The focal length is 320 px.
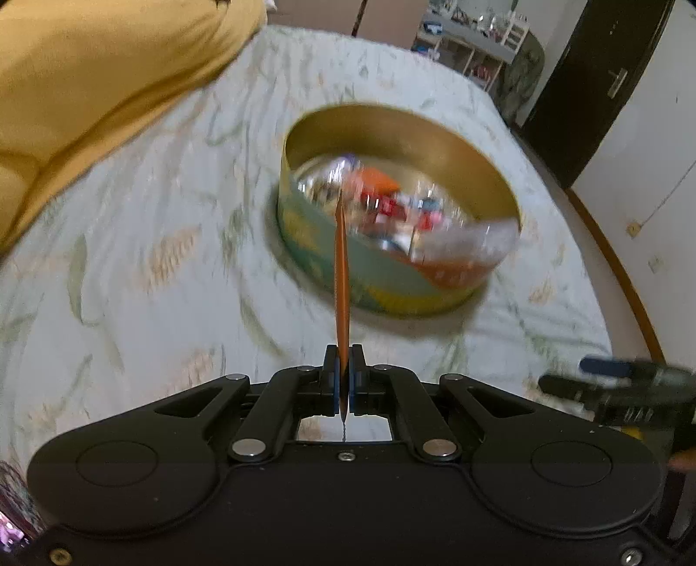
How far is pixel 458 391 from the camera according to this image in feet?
0.27

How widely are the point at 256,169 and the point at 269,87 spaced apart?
0.765 ft

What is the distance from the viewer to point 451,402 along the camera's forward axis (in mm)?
81

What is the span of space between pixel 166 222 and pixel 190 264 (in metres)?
0.06

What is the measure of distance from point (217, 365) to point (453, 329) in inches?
8.75

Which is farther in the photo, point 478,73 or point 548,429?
point 478,73

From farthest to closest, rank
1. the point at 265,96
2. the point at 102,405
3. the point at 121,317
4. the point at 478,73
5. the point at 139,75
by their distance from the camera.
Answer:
the point at 478,73
the point at 265,96
the point at 139,75
the point at 121,317
the point at 102,405

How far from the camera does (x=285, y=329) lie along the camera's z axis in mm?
263

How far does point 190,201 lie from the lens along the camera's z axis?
308 mm

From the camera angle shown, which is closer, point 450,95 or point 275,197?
point 275,197

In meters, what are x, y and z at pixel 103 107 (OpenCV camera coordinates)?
(-0.306, -0.212, 0.286)

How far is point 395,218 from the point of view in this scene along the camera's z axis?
0.30 metres

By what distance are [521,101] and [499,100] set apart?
0.783 feet

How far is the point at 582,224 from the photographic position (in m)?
1.77

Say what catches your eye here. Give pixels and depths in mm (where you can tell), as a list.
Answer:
- thin orange sachet (340, 279)
- round tin (392, 279): 264 mm

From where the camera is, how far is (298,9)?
58.09 inches

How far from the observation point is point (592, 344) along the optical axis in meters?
0.35

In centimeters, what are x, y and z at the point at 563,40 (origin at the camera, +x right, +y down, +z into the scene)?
(191.0, -203.7, 176.2)
